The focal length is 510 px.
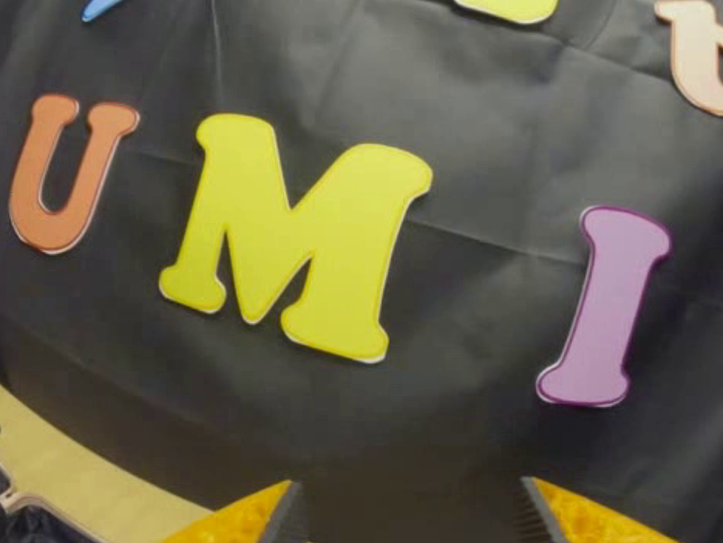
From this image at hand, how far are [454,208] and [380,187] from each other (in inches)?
4.17

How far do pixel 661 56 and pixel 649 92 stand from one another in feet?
0.289

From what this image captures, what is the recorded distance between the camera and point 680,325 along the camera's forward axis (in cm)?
66.8

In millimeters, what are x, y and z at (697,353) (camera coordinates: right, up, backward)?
(529, -139, -668)

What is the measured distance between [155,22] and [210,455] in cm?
78.6

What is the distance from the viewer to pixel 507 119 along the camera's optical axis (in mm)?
674

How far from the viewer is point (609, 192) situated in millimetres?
662

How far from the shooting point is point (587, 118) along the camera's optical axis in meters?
0.664

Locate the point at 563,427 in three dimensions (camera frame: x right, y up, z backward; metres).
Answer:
(0.301, -0.263, -0.686)

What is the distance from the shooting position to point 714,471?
26.49 inches

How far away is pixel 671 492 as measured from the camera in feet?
2.226

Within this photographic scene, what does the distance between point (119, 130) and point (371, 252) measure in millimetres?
437

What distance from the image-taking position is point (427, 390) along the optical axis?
69.4cm

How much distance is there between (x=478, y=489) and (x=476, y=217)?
0.471m

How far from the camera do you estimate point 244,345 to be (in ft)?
2.359

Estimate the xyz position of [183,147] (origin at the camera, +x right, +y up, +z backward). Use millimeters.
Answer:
(-266, 210, -704)

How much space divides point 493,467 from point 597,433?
0.173 m

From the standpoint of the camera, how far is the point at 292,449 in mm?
728
